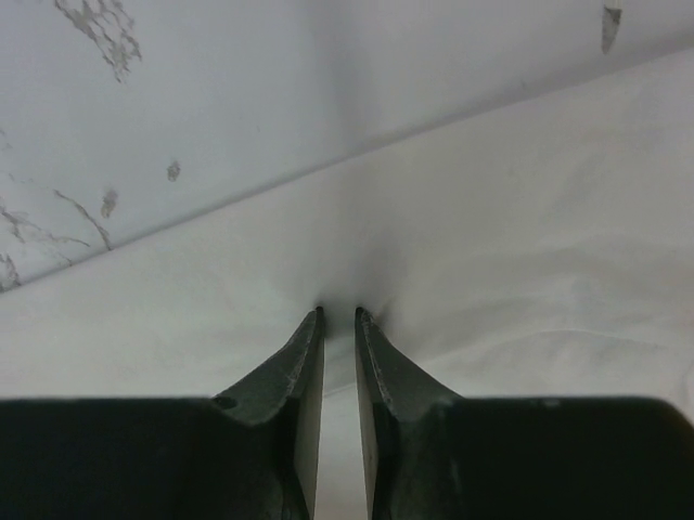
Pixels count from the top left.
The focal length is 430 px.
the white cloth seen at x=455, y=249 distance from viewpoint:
14 cm
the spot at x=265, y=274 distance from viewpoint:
15 cm
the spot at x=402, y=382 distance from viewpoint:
8 cm
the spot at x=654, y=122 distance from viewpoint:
13 cm
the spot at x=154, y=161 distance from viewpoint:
14 cm
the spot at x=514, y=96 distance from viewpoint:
13 cm
